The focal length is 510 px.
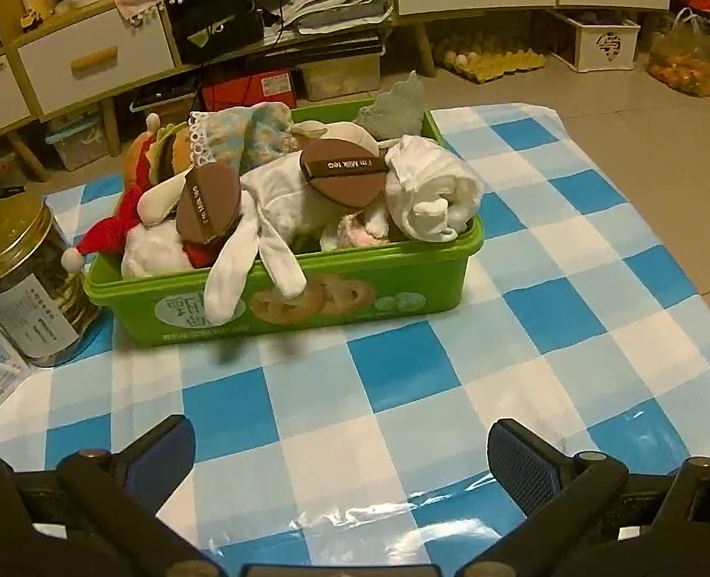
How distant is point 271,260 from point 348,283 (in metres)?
0.049

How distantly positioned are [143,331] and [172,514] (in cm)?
12.6

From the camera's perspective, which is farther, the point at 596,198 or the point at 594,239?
the point at 596,198

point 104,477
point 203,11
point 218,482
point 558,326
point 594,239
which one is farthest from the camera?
point 203,11

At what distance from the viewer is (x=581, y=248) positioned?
0.361 metres

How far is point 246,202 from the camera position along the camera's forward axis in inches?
11.48

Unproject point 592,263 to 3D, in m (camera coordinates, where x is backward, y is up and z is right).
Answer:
(-0.349, 0.020, 0.176)

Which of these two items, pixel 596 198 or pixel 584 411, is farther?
pixel 596 198

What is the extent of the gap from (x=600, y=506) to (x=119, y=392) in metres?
0.313

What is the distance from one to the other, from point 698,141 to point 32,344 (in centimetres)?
139.0

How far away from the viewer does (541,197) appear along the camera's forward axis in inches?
16.05

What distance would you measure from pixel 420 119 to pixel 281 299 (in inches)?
6.76

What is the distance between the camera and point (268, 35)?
1.077m

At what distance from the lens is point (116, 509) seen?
2.67 inches

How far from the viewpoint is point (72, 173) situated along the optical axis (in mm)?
1175

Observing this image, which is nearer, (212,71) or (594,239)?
(594,239)

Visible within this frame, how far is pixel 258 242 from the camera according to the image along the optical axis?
286 millimetres

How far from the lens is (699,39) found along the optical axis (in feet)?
3.699

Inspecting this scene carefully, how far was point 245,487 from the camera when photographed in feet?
0.836

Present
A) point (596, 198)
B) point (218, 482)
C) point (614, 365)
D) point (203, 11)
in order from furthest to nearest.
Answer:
1. point (203, 11)
2. point (596, 198)
3. point (614, 365)
4. point (218, 482)

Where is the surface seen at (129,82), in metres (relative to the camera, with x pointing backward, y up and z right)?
(-1.055, 0.497, -0.533)

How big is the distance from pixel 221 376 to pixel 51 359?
0.469ft

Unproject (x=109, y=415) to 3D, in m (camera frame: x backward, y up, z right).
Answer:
(-0.298, -0.082, -0.161)
